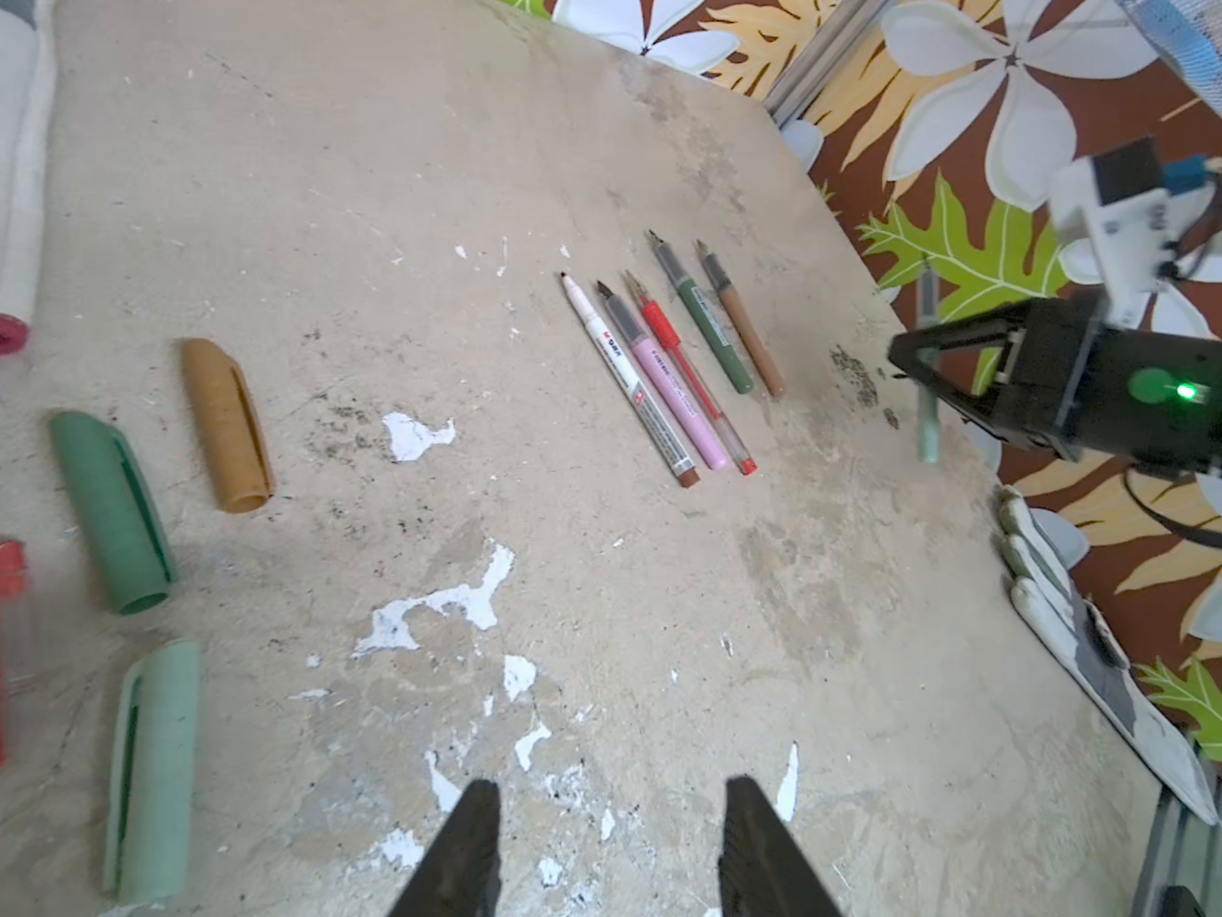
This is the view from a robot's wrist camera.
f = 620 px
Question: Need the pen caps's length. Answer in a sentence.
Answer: A ruler laid along the pen caps would read about 0.058 meters.

